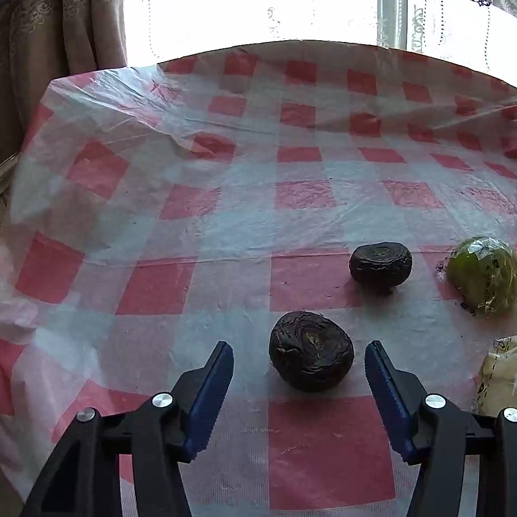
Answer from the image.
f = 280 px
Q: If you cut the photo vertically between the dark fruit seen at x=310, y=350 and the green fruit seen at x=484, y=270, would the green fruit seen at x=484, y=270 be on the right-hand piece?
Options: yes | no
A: yes
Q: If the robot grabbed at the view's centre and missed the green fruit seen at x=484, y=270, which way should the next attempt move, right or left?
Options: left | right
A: right
